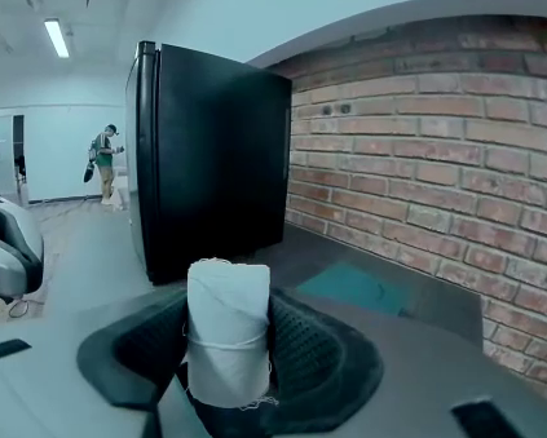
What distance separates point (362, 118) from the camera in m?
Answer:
Somewhere near 0.545 m.
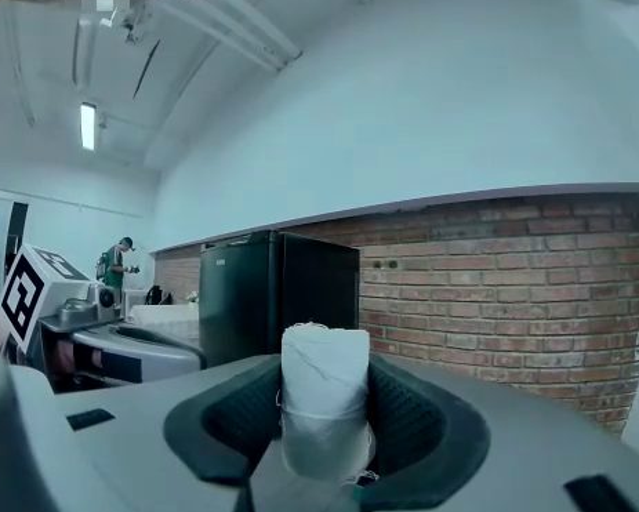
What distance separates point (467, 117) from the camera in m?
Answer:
Somewhere near 0.577 m.
